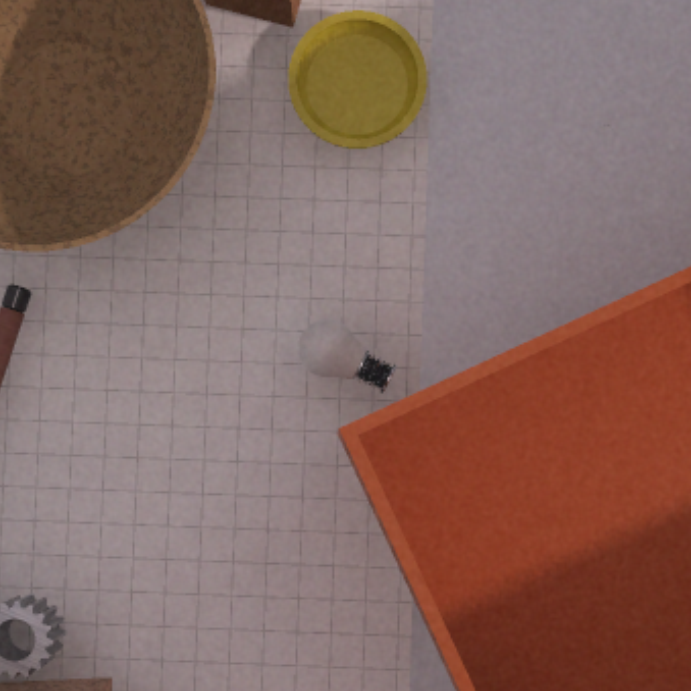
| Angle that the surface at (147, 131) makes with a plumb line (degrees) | 48 |
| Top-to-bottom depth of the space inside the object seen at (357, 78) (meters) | 0.007 |
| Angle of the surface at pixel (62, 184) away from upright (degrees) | 51 |
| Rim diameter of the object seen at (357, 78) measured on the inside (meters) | 0.045 |
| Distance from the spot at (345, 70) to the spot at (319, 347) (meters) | 0.107 |
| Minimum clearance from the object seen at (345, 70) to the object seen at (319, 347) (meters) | 0.064 |
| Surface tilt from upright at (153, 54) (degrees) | 46 |
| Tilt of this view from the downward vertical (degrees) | 5 |
